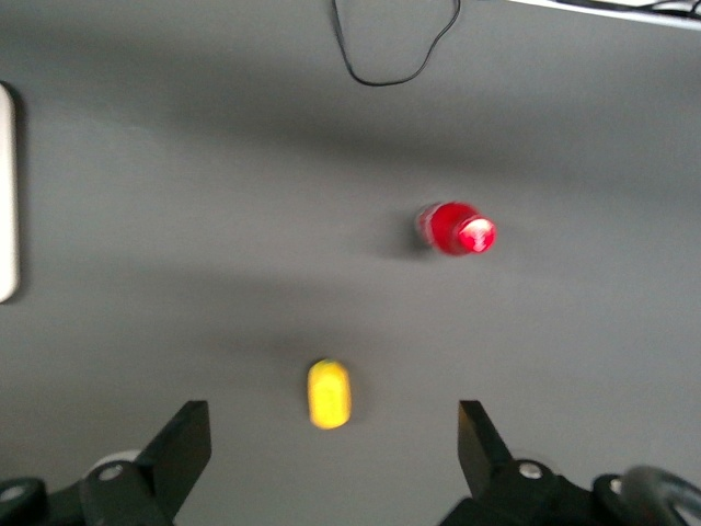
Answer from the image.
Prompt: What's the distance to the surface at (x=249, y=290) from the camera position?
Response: The depth is 20.3 in.

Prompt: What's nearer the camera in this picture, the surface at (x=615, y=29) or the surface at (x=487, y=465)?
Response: It's the surface at (x=487, y=465).

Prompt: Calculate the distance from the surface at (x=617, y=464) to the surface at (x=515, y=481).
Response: ~23.2 in

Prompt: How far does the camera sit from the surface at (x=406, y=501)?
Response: 21.7 in or so.

